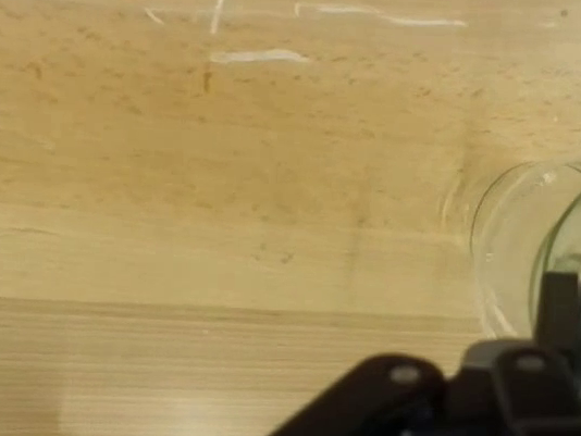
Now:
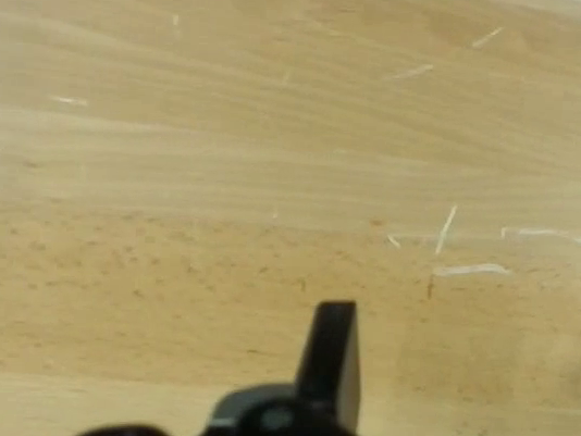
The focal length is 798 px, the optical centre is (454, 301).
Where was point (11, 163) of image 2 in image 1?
out of view
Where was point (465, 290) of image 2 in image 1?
[252, 83]
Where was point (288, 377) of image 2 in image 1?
[34, 189]
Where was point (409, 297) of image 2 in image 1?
[181, 90]
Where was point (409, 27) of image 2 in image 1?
out of view
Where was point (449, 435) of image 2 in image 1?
[247, 261]
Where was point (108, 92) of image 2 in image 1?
out of view
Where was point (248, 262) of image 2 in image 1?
out of view
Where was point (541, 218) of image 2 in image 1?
out of view
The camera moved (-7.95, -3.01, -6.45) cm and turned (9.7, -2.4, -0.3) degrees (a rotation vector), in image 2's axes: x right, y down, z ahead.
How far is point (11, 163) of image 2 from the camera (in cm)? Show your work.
Match in image 1: out of view, so can't triangulate
Estimated depth: about 37.8 cm
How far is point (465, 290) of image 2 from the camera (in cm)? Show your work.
Match in image 1: (252, 83)
Lens distortion: small
With the camera's turn undone = (252, 83) rotated by (-9.7, 2.4, 0.3) degrees = (294, 223)
Parallax in x = 294 - 465 = -171 px
Pixels from centre = 294 - 454 = -160 px
Depth = (focal length * move right - pixels from centre * move ahead) / parallax = (798 * (-7.95) - (-160) * (-6.45)) / (-171) = (-6344.1 - 1032) / (-171) = -7376.1 / (-171) = 43.1 cm
